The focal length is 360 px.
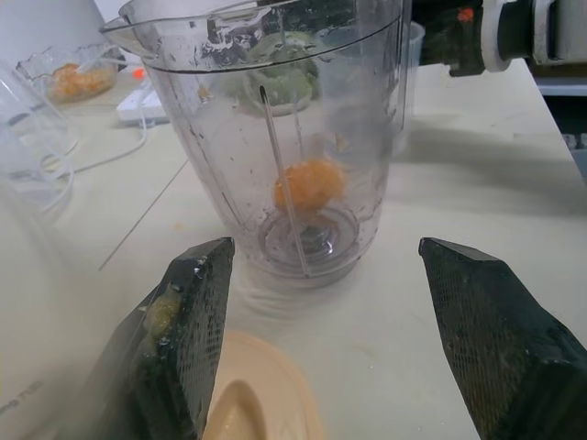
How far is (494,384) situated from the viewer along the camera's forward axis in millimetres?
66

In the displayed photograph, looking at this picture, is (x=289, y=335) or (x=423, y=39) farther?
(x=423, y=39)

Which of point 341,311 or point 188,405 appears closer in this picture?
point 188,405

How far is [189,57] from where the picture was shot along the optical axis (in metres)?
0.13

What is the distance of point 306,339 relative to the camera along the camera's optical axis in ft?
0.74

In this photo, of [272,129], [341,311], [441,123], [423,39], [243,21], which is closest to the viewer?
[243,21]

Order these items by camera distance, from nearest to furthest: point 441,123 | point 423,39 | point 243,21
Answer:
1. point 243,21
2. point 423,39
3. point 441,123

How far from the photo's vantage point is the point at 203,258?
7.8cm

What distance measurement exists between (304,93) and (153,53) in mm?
58

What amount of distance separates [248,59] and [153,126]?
1.382ft

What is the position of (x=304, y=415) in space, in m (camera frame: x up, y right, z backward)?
(-0.100, 0.006, -0.183)

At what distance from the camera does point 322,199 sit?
0.19 meters

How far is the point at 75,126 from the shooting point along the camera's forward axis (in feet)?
1.80

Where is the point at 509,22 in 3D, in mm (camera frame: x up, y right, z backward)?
(151, 164, -273)

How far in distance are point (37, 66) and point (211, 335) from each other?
765mm

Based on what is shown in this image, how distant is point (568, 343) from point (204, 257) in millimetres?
68

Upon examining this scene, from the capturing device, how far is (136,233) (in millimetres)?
330

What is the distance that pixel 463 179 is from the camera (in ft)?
1.04

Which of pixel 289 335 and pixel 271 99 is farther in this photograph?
pixel 289 335

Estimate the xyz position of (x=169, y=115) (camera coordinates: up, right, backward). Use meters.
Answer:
(0.047, -0.056, -0.162)

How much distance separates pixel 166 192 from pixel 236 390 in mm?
242

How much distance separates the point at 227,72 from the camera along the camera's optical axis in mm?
129

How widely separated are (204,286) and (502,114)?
0.43 metres
